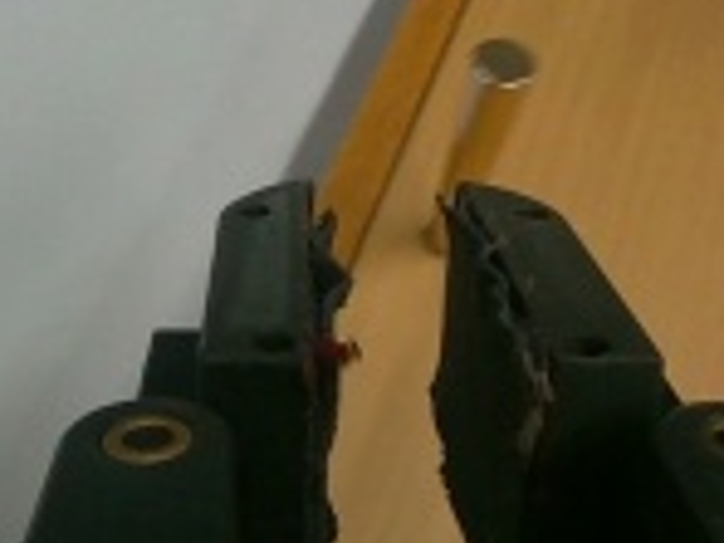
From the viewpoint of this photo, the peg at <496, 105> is 0.138 metres away.
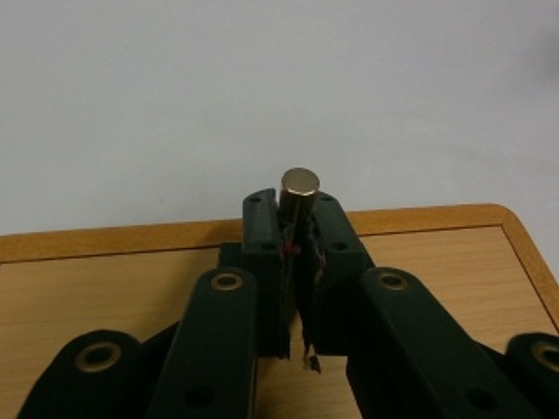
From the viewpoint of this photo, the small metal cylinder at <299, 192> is 0.083 metres away.
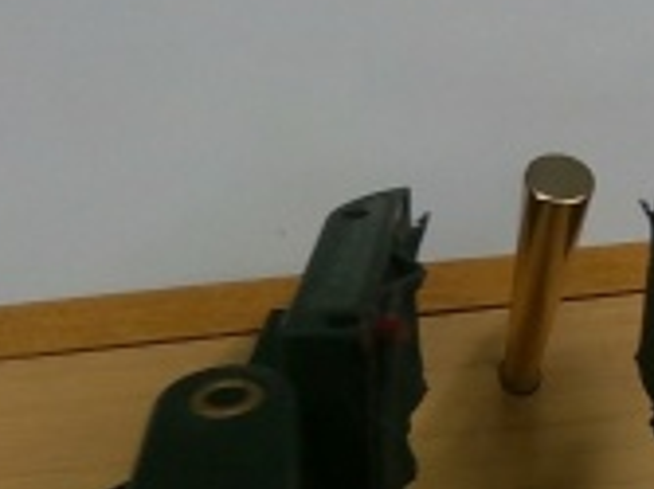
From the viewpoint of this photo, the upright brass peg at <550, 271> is 0.098 metres away.
